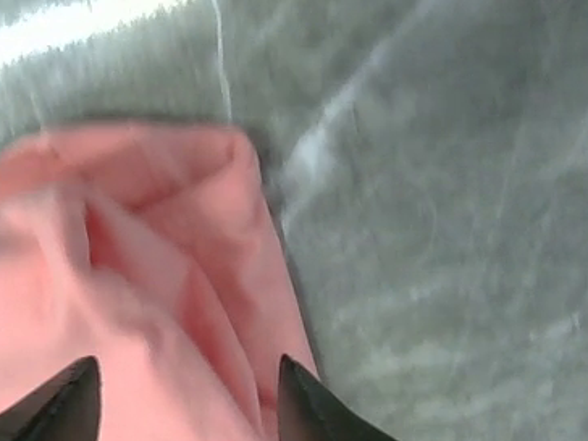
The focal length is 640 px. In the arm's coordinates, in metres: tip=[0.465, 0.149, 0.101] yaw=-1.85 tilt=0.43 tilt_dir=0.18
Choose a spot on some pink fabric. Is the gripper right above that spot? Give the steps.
Pink fabric: at (121, 244)
Where the gripper would land: (235, 256)
Offset right in the picture: about -0.029 m
Offset up in the picture: about 0.013 m
Picture right, in the arm's axes = (cos(yaw), sin(yaw)) = (cos(-1.85), sin(-1.85)) = (-0.276, -0.961)
Picture up, in the arm's axes = (-sin(yaw), cos(yaw)) = (0.961, -0.276)
Move = offset right * picture right + offset up * picture up = -0.029 * (-0.276, -0.961) + 0.013 * (0.961, -0.276) = (0.020, 0.024) m
Goal = tip + move = (0.465, 0.149) + (0.020, 0.024) = (0.485, 0.173) m
Length of the move = sqrt(0.020^2 + 0.024^2) = 0.031 m
Lined up (within 0.02 m)? 0.031 >= 0.02, so no
